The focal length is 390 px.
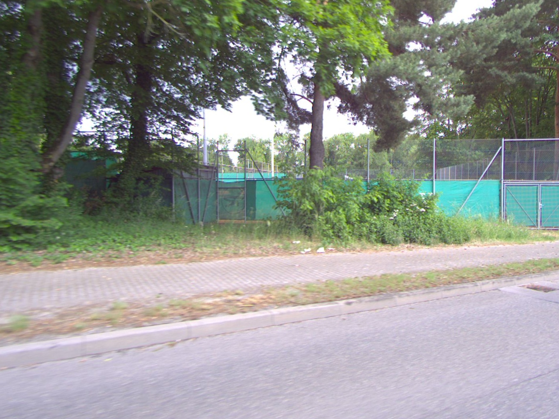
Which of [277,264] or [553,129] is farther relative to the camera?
[553,129]

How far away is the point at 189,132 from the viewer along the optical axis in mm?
14365

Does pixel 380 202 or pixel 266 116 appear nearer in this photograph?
pixel 266 116

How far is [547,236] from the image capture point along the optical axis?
13399 mm

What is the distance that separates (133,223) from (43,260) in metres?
3.91

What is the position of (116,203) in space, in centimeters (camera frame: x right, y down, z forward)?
(-542, -18, 1347)

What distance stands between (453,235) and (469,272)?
4710 mm

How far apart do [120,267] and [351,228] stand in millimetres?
6473

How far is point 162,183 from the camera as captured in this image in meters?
15.7

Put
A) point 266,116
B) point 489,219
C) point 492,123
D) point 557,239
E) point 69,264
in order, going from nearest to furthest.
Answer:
point 69,264, point 266,116, point 557,239, point 489,219, point 492,123

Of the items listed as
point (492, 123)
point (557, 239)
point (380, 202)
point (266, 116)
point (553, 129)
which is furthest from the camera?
point (492, 123)

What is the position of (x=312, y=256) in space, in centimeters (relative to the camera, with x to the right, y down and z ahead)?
(70, 95, 823)

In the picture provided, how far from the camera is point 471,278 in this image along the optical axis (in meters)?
6.73

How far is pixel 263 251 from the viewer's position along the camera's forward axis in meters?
8.57

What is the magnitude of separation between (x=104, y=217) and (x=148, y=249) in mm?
4342

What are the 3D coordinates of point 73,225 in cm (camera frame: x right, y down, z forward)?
(-513, 39, 1014)

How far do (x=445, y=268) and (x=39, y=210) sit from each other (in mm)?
8148

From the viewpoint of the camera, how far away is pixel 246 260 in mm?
7731

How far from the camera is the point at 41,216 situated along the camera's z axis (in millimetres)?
7983

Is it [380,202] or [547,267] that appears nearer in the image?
[547,267]

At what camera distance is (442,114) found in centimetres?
1023

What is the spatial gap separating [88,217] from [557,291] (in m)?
11.2

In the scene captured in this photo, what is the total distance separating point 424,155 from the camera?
5851 cm
